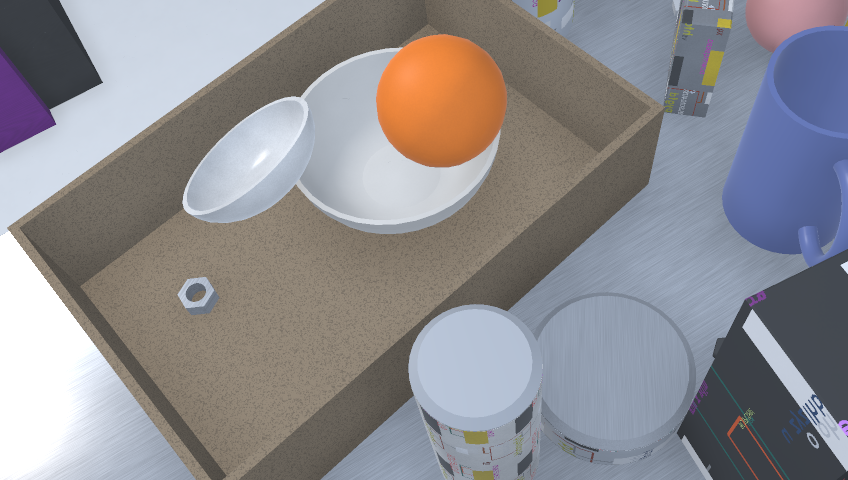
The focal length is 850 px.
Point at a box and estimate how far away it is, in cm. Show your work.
Position in the image: (697, 55)
Opposite edges: (671, 52), (721, 59)
Size in the image = √((721 − 671)² + (59 − 52)²) = 50 px
Actual size ≈ 2.9 cm
Depth = focal length × actual size / size in the image = 850 × 2.9 / 50 = 49.3 cm
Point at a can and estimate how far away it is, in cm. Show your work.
Position in the image: (479, 393)
Opposite edges: (413, 392), (541, 392)
Size in the image = 541 − 413 = 128 px
Actual size ≈ 4.9 cm
Depth = focal length × actual size / size in the image = 850 × 4.9 / 128 = 32.5 cm
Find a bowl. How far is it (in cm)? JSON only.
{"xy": [252, 162], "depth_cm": 50.1}
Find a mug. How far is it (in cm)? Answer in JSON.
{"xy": [796, 154], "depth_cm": 41.4}
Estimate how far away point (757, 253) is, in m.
0.489
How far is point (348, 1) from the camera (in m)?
0.528
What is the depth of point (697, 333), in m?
0.470
